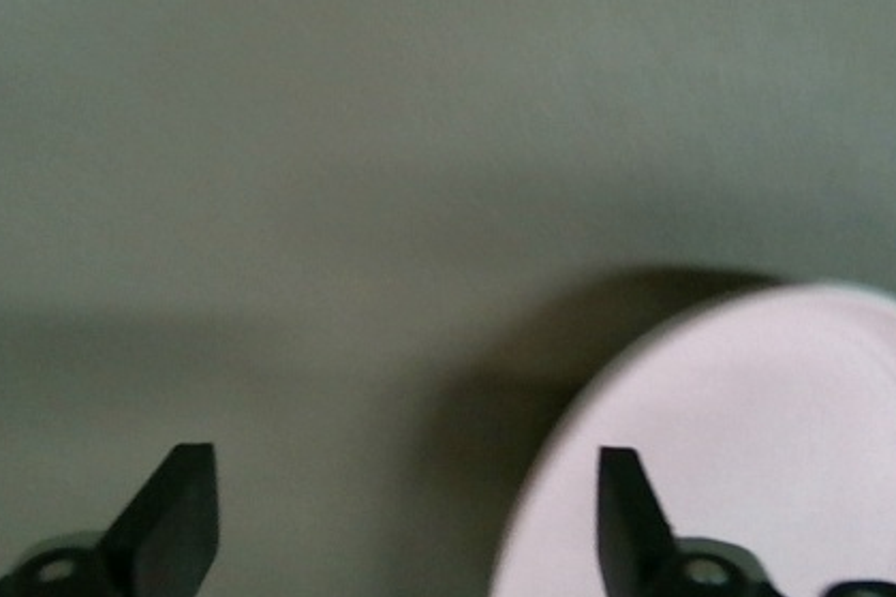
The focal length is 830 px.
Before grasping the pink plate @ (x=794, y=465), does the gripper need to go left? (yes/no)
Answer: no
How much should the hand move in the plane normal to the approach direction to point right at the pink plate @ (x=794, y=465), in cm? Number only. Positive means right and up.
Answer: (12.6, -3.9)
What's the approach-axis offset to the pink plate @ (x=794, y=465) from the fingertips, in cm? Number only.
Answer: 11.5
